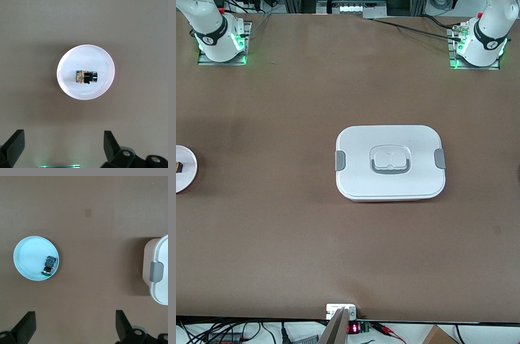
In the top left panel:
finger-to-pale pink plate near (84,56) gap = 29 cm.
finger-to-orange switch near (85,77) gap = 26 cm.
